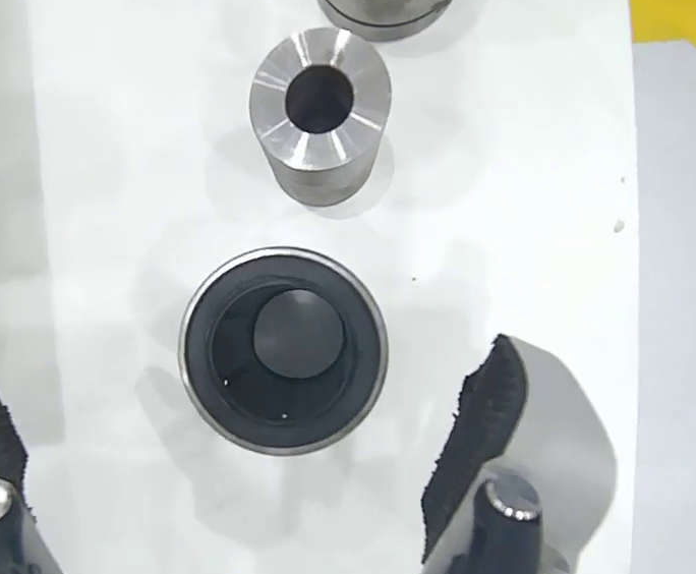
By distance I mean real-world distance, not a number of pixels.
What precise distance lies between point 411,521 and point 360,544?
0.071ft

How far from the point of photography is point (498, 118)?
18.5 cm

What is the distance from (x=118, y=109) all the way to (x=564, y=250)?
0.570ft

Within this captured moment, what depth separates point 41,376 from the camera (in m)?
0.180

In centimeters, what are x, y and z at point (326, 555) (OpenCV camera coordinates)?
(-0.9, 10.5, 17.9)

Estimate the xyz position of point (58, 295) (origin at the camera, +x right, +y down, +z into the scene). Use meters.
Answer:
(-0.119, 0.002, 0.181)

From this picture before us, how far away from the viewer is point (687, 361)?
772mm

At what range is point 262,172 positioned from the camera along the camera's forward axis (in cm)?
18.4

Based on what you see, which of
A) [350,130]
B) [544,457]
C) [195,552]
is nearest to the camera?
[544,457]

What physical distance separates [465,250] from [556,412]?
98mm

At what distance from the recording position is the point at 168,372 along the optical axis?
0.180 m

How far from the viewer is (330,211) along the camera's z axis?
184mm

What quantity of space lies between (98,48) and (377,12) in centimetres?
10.8

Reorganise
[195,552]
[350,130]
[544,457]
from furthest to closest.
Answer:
[195,552]
[350,130]
[544,457]

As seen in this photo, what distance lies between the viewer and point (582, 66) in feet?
0.607

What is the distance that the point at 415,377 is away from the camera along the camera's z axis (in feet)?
0.597

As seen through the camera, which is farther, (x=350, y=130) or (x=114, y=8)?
(x=114, y=8)

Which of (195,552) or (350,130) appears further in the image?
(195,552)

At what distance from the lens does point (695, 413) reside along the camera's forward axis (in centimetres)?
76.6

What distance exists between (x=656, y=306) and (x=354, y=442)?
0.747 m

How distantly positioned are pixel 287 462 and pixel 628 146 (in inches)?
6.47

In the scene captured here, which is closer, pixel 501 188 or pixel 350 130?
pixel 350 130

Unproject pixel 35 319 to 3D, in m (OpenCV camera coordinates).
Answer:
(-0.130, 0.012, 0.181)
